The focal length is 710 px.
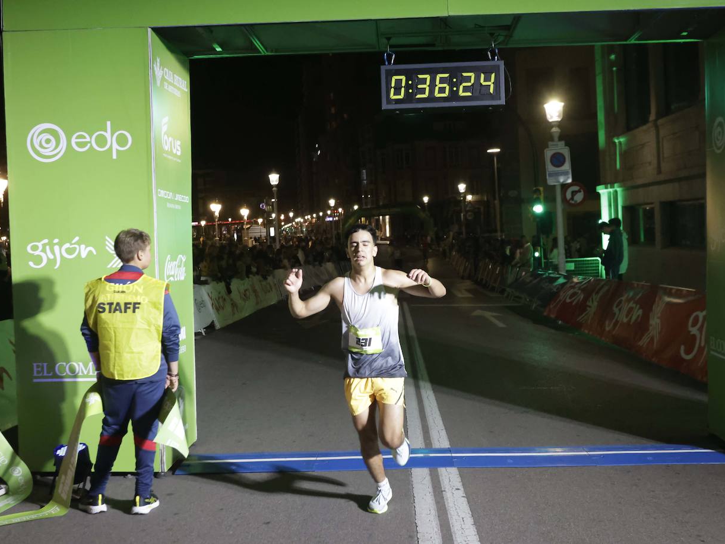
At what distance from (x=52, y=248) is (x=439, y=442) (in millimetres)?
3799

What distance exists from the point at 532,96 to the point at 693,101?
72.4 feet

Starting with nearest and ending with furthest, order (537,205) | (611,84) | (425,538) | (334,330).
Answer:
(425,538)
(334,330)
(537,205)
(611,84)

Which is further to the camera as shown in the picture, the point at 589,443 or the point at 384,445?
the point at 589,443

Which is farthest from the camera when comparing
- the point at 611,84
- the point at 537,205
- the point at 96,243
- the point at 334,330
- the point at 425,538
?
the point at 611,84

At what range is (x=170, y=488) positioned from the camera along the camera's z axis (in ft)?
18.3

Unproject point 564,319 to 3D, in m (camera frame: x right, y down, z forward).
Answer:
(4.36, 1.02, 15.34)

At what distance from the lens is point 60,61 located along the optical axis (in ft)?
19.1

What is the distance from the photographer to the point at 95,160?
5.85 metres

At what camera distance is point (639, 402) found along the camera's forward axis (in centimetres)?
812

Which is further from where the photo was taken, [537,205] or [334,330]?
[537,205]

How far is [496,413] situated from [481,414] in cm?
18

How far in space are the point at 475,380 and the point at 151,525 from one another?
220 inches

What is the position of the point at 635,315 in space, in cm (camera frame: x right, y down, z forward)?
(455, 73, 1181)

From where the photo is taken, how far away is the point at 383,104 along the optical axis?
6.75 meters

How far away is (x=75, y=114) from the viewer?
230 inches

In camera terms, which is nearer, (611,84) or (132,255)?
(132,255)

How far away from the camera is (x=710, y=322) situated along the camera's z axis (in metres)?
6.57

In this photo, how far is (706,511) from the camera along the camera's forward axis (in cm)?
476

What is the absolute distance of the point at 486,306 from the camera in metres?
19.1

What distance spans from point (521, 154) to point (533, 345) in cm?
3224

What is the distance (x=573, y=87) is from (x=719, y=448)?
3802 centimetres

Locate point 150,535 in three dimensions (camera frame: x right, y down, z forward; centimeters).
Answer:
(-139, 173, 467)
